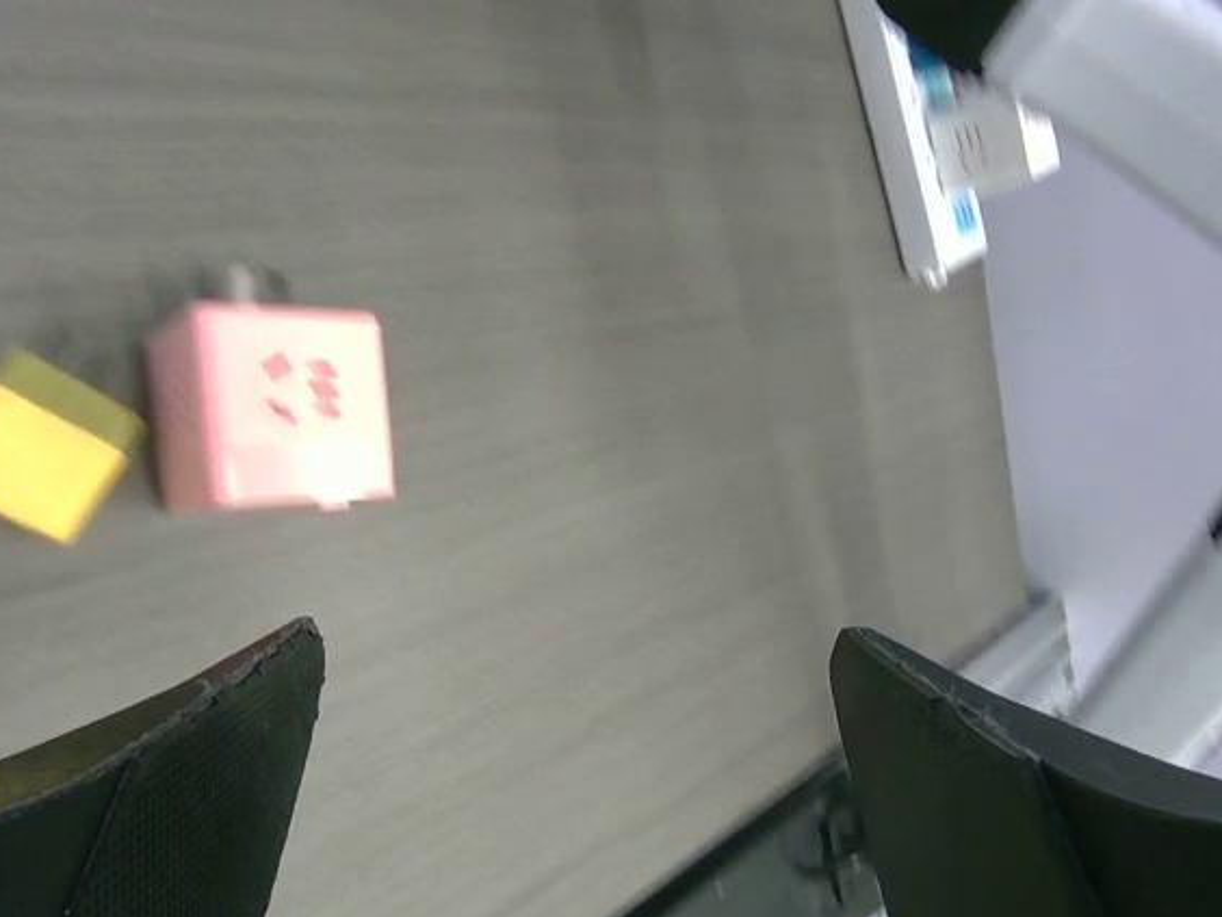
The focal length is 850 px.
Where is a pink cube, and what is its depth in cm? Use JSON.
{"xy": [269, 395], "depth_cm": 25.4}
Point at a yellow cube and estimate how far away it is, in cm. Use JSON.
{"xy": [33, 449], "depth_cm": 24.1}
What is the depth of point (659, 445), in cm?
44.7
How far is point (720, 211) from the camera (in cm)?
48.4
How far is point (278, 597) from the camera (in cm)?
31.4
